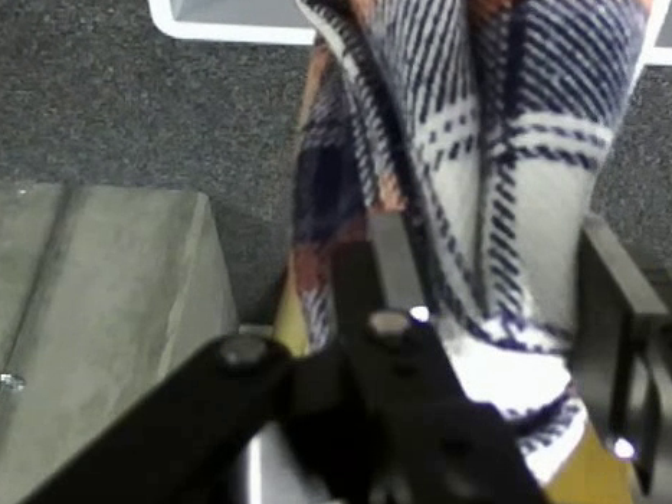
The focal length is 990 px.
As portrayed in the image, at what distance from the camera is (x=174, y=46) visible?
1723 millimetres

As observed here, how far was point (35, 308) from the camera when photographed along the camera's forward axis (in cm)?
192.5

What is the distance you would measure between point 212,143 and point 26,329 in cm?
50.8

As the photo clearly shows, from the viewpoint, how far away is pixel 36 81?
1.837 meters

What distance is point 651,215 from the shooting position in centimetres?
198.3

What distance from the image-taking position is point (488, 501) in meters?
0.097

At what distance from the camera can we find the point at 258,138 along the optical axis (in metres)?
1.907

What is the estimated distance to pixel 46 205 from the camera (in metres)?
2.074

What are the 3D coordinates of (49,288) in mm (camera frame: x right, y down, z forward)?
(-571, 71, 1951)

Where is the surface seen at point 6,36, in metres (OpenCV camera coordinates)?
(-0.602, -0.393, 1.746)

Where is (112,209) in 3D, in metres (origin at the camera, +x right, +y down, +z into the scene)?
(-0.472, -0.091, 2.061)

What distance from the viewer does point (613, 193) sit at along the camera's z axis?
6.372ft

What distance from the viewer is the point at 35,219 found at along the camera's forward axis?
80.90 inches
